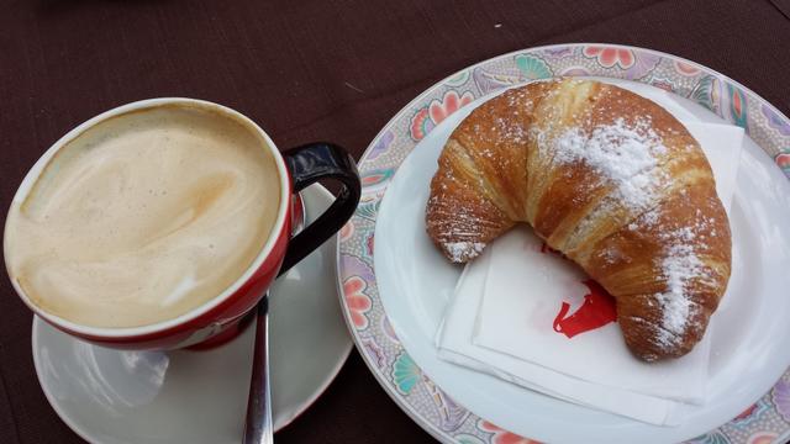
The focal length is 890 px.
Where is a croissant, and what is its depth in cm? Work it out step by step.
Location: (594, 200)
Edge pixels: (463, 121), (725, 281)
Span in the image = sqrt((725 - 463)**2 + (281 - 121)**2) = 307 px
Actual span ~ 11.9 cm
Distance from the camera = focal length * actual span / span in the image = 890 * 11.9 / 307 = 34.5 cm
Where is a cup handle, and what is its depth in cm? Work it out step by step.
Location: (311, 173)
Edge pixels: (286, 270), (330, 143)
Span in the image = sqrt((330 - 286)**2 + (270 - 143)**2) = 134 px
Actual span ~ 4.8 cm
Distance from the camera = focal length * actual span / span in the image = 890 * 4.8 / 134 = 31.9 cm
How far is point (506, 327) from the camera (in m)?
0.345
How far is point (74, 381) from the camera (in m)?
0.343
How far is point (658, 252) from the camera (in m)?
0.336
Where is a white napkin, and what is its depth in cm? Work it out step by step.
Location: (585, 359)
Edge pixels: (440, 357), (728, 206)
Span in the image = sqrt((728 - 440)**2 + (357 - 206)**2) = 325 px
Actual span ~ 12.4 cm
Distance from the camera = focal length * actual span / span in the image = 890 * 12.4 / 325 = 34.0 cm
